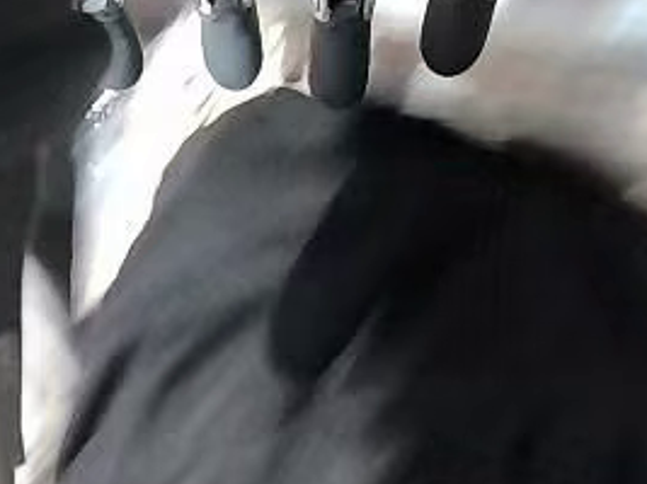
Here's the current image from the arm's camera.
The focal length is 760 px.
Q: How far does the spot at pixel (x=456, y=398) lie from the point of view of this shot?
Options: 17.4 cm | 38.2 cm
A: 17.4 cm
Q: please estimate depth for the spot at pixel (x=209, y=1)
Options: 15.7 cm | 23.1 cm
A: 15.7 cm
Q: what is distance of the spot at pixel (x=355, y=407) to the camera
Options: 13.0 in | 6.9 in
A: 6.9 in
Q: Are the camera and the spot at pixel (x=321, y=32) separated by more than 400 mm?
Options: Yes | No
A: No
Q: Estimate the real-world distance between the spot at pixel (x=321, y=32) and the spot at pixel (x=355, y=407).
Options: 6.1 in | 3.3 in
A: 3.3 in
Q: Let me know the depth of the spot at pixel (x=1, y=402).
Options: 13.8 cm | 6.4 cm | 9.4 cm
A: 9.4 cm
